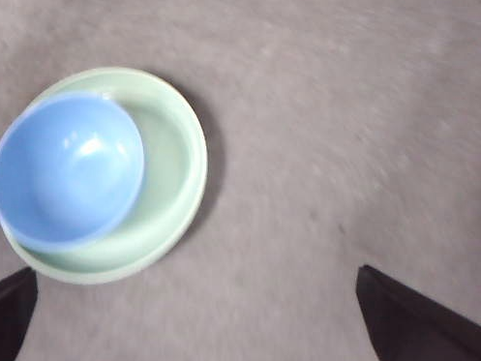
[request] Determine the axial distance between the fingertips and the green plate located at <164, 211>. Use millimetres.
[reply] About 242 millimetres, forward only.
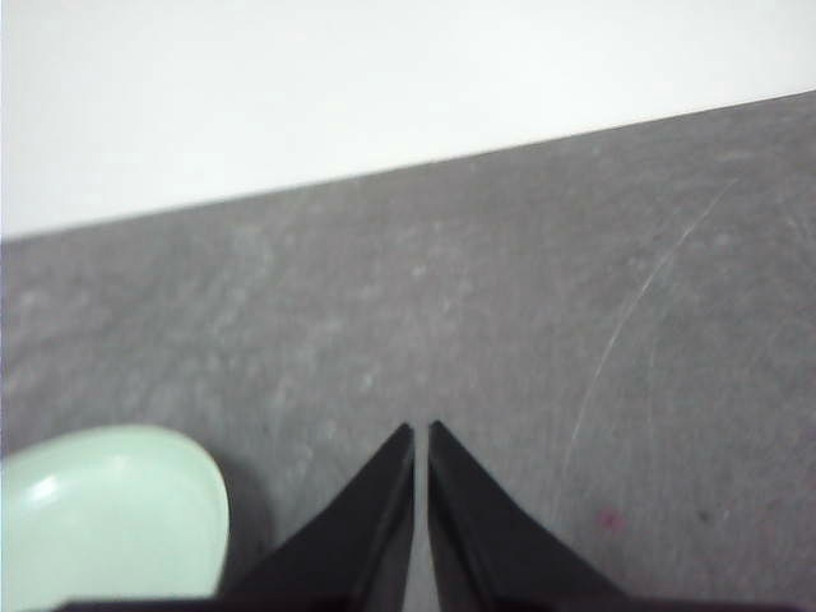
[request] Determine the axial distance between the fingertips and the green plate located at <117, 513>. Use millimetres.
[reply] About 142 millimetres, forward only.
